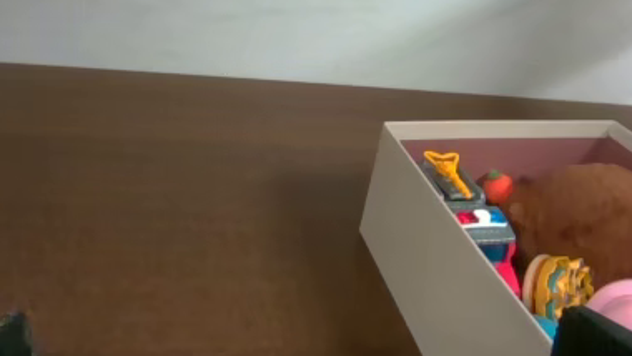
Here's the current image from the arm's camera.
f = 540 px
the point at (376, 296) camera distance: 13.9in.
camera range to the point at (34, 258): 13.2in.
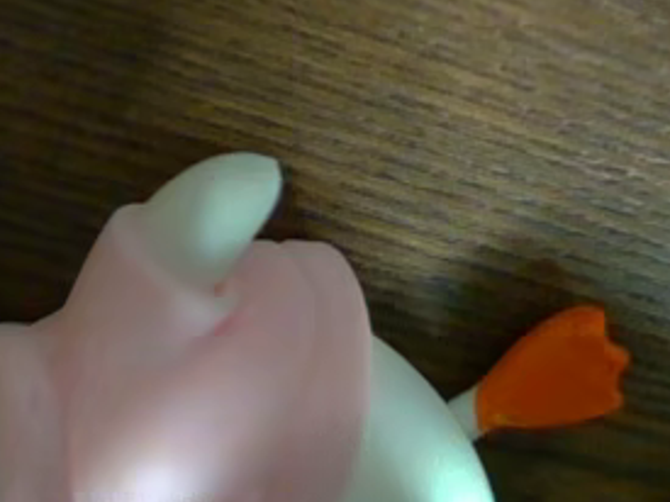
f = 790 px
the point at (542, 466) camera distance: 4.4in.
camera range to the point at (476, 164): 4.1in.
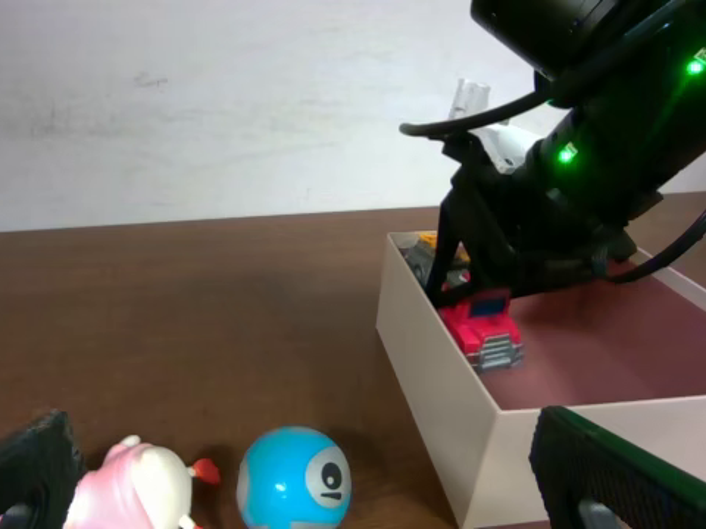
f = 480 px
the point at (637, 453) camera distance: 3.0in.
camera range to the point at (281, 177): 24.0in.
